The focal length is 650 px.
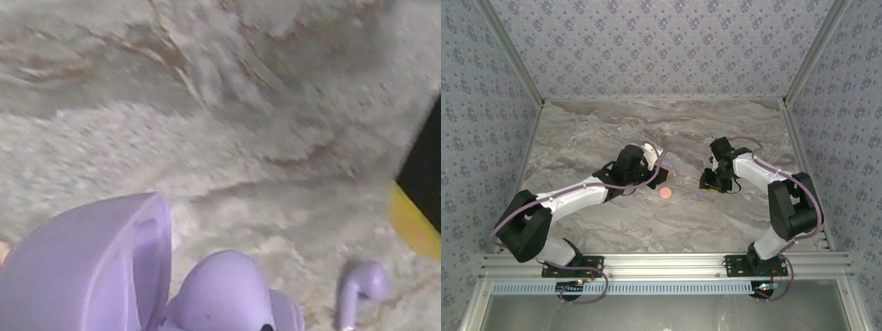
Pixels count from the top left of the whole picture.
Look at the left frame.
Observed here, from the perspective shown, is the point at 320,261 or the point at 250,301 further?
the point at 320,261

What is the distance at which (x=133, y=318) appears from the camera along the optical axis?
0.081m

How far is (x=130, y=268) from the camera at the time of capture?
8.2 centimetres

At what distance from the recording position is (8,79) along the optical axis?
0.859ft

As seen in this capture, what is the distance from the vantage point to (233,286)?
3.42 inches

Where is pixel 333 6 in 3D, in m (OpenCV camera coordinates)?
(0.059, -0.084, 0.347)

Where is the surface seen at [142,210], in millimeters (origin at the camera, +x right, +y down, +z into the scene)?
(-10, 6, 86)

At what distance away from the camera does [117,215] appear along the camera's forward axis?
82 millimetres

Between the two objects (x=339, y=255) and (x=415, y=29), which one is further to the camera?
(x=415, y=29)

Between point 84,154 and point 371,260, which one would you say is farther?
point 371,260

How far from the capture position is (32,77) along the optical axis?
0.266 metres

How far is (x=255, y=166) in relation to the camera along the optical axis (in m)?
0.282

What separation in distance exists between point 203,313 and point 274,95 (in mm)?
226

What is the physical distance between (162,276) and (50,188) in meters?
0.159

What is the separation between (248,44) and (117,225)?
24.6 cm

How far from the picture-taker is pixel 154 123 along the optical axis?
10.84 inches

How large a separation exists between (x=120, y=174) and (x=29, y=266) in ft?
0.619
